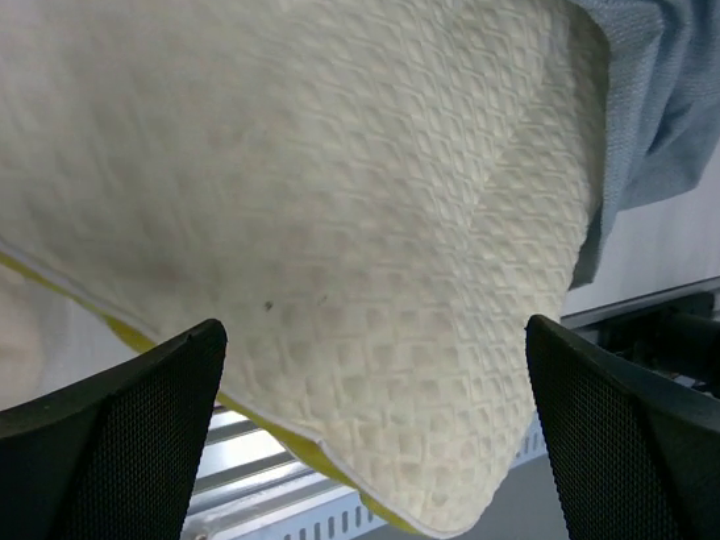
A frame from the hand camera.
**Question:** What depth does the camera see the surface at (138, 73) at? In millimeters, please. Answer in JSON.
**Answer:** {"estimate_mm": 153}

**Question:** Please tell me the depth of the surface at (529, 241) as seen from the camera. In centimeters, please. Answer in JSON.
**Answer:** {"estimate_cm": 27.3}

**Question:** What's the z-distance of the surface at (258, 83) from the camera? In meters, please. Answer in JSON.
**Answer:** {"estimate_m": 0.175}

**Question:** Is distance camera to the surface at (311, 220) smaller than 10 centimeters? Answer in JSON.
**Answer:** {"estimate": false}

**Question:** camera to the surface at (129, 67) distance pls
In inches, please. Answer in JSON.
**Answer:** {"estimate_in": 6.0}

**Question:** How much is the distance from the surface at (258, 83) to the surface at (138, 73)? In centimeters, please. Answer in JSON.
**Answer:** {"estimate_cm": 3.8}

